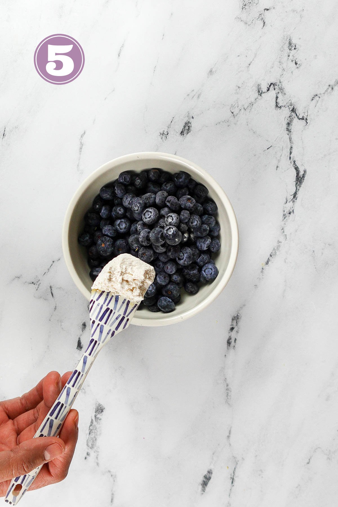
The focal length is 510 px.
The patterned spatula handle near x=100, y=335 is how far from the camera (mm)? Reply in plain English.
About 418 millimeters from the camera.
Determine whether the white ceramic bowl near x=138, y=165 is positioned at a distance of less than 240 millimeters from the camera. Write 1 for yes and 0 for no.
0
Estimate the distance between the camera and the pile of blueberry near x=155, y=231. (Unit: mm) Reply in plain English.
The camera is 429 millimeters from the pile of blueberry near x=155, y=231.
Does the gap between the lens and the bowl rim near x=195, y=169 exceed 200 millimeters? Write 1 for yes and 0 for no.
1
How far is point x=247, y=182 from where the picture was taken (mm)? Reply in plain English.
512 millimeters.
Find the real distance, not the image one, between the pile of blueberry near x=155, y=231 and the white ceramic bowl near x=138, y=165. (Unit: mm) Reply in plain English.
About 66 millimeters.
